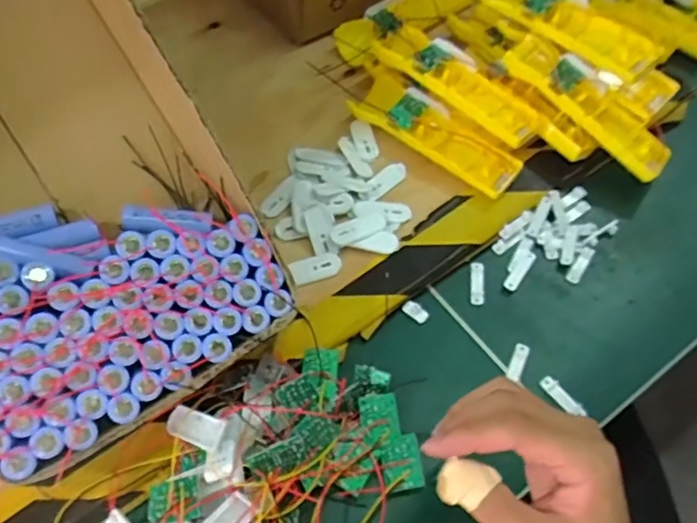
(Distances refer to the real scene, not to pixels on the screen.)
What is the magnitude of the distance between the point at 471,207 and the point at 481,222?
0.052ft

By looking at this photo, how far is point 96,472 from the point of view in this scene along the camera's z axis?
0.39 m

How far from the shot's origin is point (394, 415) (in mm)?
407

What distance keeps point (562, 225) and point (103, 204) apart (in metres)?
0.37

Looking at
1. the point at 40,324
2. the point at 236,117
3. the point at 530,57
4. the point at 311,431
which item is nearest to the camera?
the point at 40,324

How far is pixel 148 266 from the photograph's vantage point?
369 millimetres

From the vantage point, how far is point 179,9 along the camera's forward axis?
632 millimetres

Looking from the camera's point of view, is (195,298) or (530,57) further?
(530,57)

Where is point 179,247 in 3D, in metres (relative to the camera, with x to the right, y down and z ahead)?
(-0.108, -0.009, 0.373)

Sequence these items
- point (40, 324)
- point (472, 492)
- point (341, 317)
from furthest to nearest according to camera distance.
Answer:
point (341, 317) > point (40, 324) > point (472, 492)

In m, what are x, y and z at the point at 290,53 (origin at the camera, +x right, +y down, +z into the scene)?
(-0.061, -0.218, 0.611)

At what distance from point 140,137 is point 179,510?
10.43 inches

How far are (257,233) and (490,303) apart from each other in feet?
0.65

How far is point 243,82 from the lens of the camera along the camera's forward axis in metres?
0.60

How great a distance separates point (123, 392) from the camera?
1.168 feet

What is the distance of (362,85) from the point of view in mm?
588

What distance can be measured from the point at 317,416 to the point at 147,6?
0.48m

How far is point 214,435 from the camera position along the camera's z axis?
37.5 cm

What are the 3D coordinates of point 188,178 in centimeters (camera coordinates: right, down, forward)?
(-12.0, -6.2, 43.9)

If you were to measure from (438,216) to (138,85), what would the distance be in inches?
10.16

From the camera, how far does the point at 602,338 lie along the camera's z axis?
45.2 centimetres

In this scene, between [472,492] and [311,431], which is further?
[311,431]

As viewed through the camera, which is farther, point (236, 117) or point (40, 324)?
point (236, 117)
